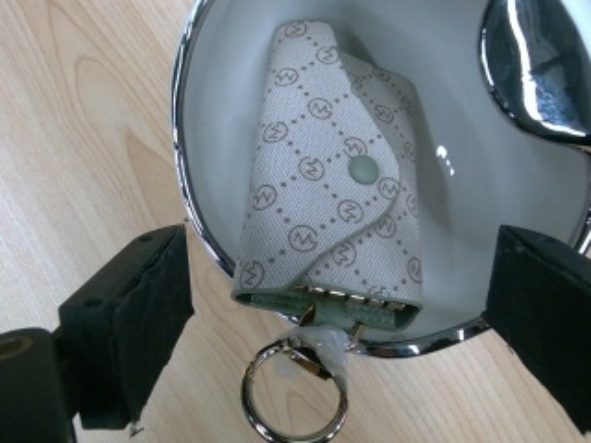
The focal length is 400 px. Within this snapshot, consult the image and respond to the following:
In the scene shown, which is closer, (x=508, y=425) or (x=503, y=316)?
(x=503, y=316)

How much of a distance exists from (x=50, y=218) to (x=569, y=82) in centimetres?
21.3

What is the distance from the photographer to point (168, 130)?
19.8 centimetres

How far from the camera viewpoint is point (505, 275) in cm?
8.7

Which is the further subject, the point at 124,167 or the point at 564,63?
the point at 124,167

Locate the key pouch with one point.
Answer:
[335,174]

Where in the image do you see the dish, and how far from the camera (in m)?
[192,185], 0.133 m

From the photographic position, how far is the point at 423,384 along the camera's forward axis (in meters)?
0.22

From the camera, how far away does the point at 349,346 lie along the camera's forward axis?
118mm

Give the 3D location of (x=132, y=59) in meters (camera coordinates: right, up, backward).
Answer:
(-0.078, 0.077, -0.193)

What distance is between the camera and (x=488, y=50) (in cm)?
8.8

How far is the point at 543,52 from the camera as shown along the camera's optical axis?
0.09 m

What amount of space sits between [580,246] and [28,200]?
0.23m

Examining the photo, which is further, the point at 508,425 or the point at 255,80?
the point at 508,425

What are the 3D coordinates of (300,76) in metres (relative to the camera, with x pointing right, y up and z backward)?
(0.002, 0.051, -0.141)

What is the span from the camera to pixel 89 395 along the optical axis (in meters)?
0.07

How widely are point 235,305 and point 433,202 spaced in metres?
0.11

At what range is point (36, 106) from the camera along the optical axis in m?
0.19

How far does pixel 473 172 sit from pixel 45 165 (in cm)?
19.3
